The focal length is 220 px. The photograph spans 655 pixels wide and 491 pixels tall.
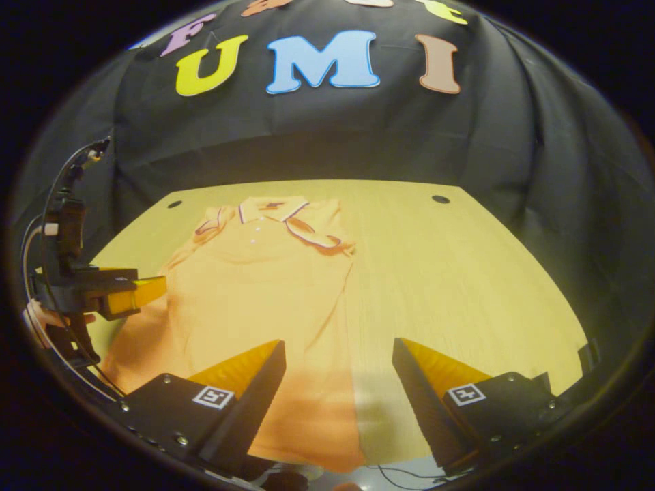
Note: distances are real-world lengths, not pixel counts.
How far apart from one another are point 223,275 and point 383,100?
26.43 inches

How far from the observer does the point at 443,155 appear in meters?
0.60

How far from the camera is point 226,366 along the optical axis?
9.7 centimetres

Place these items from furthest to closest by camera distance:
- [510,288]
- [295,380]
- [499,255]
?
[499,255], [510,288], [295,380]

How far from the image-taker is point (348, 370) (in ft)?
0.64

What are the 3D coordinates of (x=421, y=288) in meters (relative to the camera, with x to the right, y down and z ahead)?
(0.136, 0.071, 0.291)

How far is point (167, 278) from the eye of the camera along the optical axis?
0.987 ft

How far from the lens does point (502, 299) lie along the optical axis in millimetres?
251

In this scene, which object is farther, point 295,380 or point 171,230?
point 171,230

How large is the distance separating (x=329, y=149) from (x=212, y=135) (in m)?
0.42

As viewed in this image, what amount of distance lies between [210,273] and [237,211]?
0.24m

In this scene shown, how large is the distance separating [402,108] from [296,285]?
64.3 cm

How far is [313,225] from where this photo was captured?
420mm

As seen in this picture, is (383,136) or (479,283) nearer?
(479,283)

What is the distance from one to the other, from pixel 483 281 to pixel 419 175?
1.634 feet

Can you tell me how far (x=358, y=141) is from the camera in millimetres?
600

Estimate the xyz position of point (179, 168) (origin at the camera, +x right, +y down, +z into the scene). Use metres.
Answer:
(-0.589, -0.346, 0.660)

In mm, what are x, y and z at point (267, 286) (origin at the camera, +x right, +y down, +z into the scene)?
(-87, 67, 302)

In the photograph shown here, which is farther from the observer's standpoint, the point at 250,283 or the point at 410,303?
the point at 250,283

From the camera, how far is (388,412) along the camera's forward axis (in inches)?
5.87

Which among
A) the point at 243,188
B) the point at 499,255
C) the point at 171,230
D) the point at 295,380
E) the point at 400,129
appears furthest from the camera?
the point at 243,188

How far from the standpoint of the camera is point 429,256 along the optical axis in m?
0.35

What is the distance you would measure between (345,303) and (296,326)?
0.246 feet
